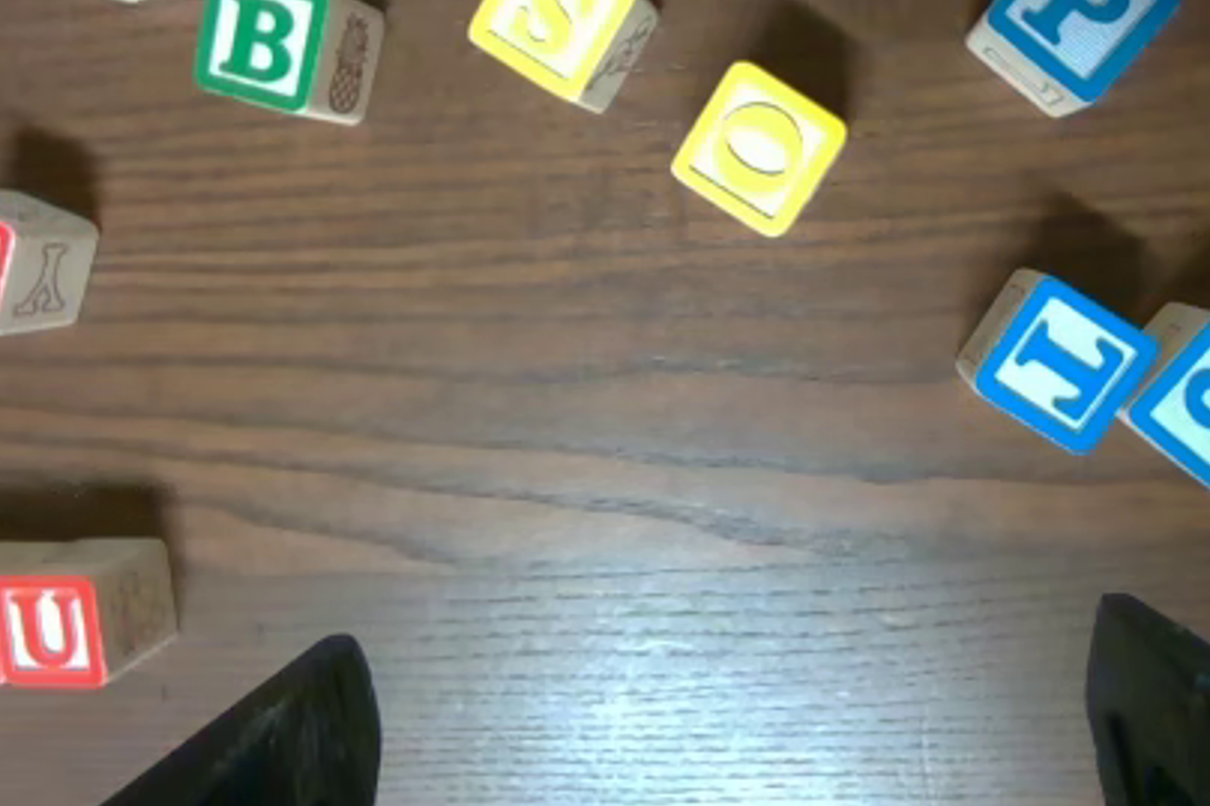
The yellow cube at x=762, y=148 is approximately 3 cm in width.
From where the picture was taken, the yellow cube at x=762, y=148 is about 21 cm away.
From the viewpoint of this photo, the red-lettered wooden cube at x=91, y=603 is 25 cm away.
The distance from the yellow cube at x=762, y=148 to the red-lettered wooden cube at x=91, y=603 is 21 cm.
